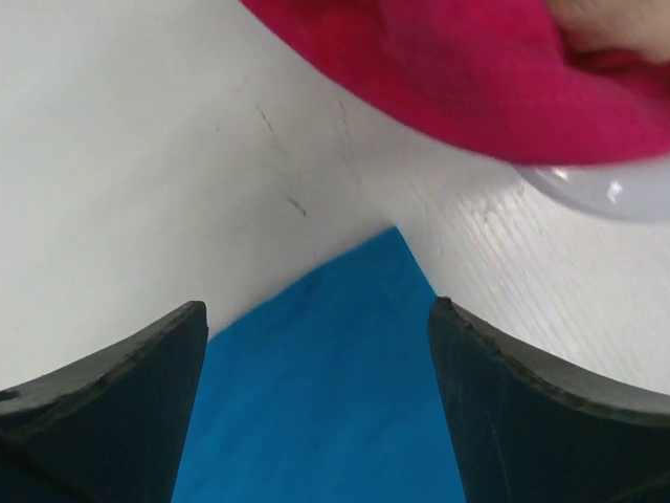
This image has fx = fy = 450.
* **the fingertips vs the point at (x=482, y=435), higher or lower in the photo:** higher
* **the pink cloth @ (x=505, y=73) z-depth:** 8.7 centimeters
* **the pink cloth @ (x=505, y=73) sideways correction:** right: 3.7 centimeters
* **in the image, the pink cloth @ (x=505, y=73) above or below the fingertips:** above
